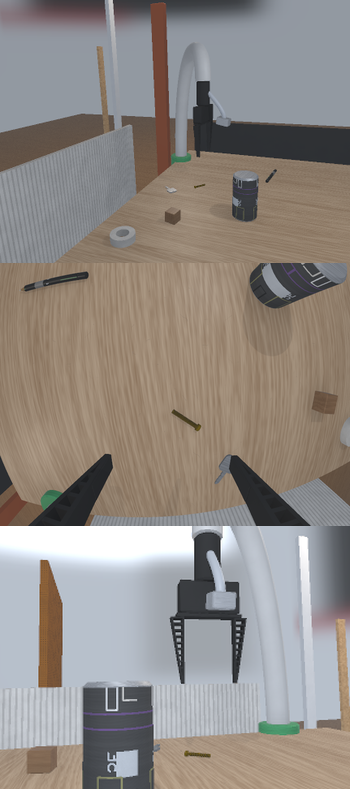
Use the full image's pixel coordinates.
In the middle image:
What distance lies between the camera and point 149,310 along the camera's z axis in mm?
202

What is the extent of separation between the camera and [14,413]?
21.9cm

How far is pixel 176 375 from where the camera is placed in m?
0.217

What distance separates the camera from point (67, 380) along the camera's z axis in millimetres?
214

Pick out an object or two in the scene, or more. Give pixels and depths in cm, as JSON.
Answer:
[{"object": "cube", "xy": [325, 402], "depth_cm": 20.2}, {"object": "bolt", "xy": [186, 420], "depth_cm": 22.1}, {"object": "key", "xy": [224, 467], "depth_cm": 24.0}, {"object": "can", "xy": [293, 281], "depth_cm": 12.2}, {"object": "pen", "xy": [56, 280], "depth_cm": 17.7}]

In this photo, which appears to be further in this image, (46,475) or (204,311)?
(46,475)

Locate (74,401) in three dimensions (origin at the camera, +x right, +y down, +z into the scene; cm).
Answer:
(-13.8, 1.0, 21.9)

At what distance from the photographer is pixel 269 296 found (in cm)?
17.4

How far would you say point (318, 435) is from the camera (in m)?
0.243

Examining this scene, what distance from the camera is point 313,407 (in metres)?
0.227

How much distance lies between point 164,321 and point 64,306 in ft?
0.480

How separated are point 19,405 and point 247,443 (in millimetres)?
369

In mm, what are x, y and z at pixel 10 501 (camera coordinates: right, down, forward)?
(-1192, 775, 728)

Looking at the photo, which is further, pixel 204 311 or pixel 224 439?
pixel 224 439

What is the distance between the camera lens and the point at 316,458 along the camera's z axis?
0.828 feet

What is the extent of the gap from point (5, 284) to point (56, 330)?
18.8 centimetres

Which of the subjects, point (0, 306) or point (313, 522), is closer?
point (0, 306)

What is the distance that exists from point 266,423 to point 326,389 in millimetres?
137
